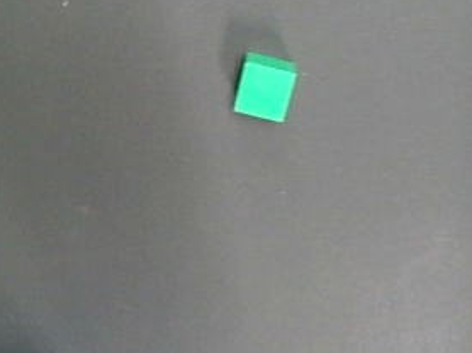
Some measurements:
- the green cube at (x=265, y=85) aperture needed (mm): 39
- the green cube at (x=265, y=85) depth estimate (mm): 468
